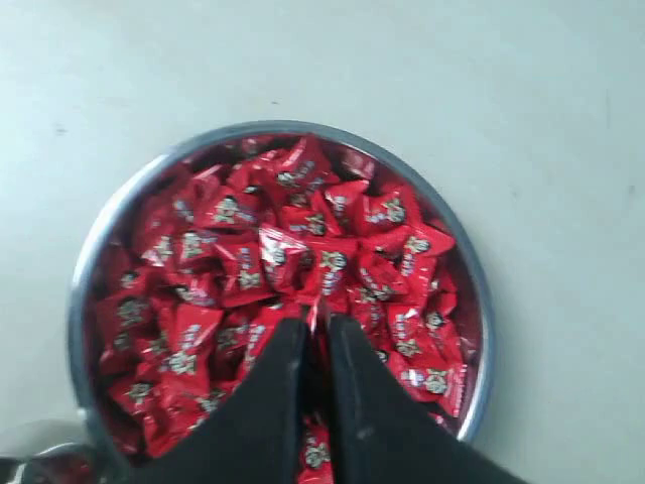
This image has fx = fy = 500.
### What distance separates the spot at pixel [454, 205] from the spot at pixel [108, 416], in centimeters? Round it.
roughly 24 centimeters

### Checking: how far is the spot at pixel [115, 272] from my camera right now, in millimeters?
roughly 285 millimeters

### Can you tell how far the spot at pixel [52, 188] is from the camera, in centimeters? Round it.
roughly 31 centimeters

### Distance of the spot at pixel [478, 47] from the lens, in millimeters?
roughly 356 millimeters

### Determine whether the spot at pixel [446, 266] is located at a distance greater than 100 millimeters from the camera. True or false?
true

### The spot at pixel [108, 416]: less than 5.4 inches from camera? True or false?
false

